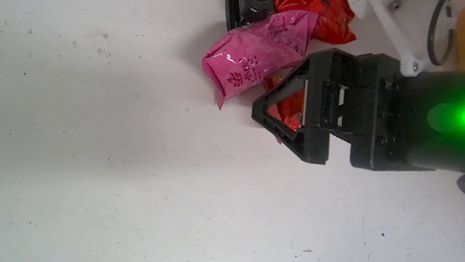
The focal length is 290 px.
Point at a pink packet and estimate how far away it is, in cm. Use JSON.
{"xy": [259, 48], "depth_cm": 25.0}
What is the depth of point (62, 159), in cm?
23.5
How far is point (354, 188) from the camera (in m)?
0.30
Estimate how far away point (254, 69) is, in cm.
25.0
